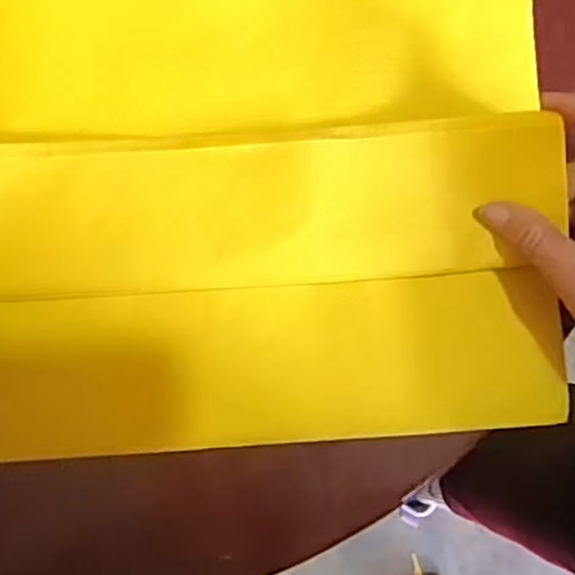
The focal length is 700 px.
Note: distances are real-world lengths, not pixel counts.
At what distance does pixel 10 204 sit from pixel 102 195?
0.049 metres

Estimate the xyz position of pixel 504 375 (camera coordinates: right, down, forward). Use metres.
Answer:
(0.113, 0.045, 0.398)

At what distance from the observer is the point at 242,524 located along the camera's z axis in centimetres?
38.7

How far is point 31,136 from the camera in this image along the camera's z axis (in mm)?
371

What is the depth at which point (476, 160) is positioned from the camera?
0.374m

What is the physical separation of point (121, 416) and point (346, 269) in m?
0.146

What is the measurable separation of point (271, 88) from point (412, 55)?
0.084 m

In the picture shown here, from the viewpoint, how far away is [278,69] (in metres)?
0.382

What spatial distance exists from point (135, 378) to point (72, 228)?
0.288ft

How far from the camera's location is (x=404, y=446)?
39.7cm

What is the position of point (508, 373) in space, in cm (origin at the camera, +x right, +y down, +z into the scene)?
(11.5, 4.4, 39.8)

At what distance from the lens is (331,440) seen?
1.283ft

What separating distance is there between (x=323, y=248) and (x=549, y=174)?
11.9 cm

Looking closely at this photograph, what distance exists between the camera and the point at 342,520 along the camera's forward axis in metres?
0.396

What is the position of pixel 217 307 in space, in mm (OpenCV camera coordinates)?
(-39, 10, 382)

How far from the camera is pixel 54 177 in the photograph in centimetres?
36.1

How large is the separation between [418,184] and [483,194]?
0.033 metres

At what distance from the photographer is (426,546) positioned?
3.020 feet
